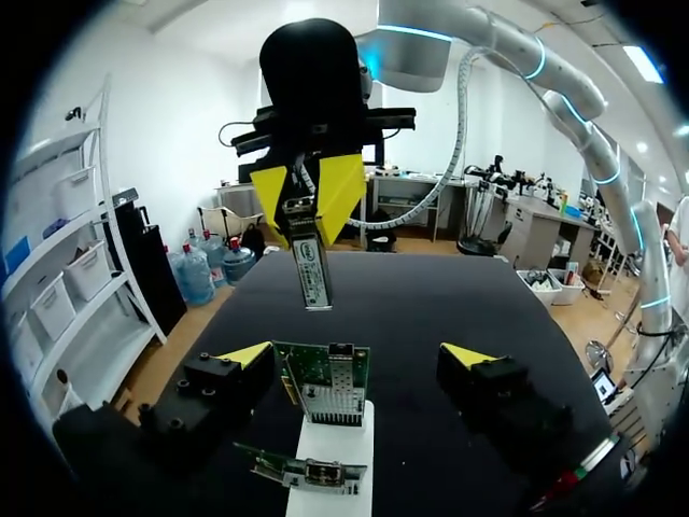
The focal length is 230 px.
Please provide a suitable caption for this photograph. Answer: A robotic workstation with a black-covered table stands in a bright laboratory.
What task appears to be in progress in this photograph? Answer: A robotic gripper appears to be positioning a small metal module for insertion into a port on a green circuit board.
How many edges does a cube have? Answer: Twelve edges
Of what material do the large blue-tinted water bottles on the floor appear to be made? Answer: They appear to be made of translucent plastic.
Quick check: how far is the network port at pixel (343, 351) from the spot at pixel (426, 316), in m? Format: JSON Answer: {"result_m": 0.28}
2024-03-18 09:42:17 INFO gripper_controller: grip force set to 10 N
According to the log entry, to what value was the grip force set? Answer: The grip force was set to 10 N.
